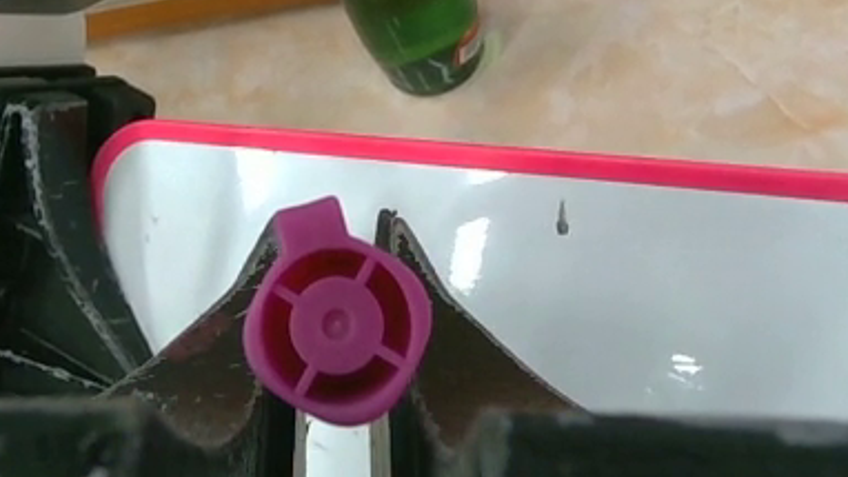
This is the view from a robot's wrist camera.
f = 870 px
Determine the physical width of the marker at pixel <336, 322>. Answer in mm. 15 millimeters wide.
